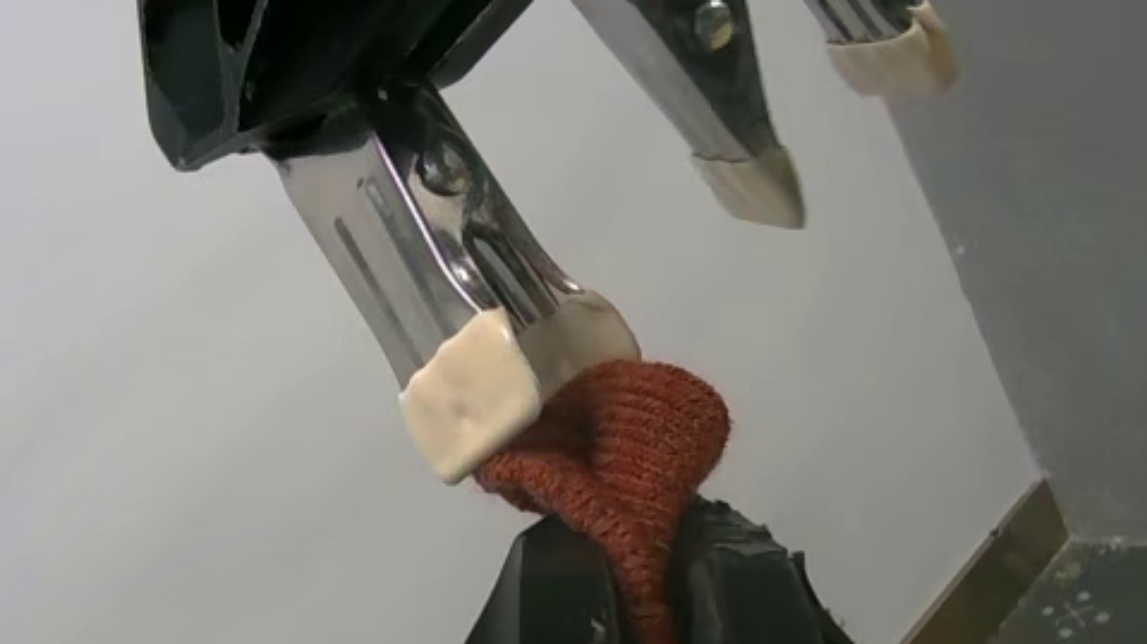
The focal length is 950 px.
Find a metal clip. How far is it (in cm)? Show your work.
Pixel: (487, 329)
Edge pixels: (336, 117), (539, 410)
Size in the image = sqrt((539 - 336)**2 + (410 - 117)**2) = 356 px
Real size ~ 3.7 cm
Depth = focal length * real size / size in the image = 950 * 3.7 / 356 = 9.9 cm
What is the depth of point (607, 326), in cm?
10.7
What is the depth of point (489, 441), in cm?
9.5
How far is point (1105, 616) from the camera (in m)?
0.994
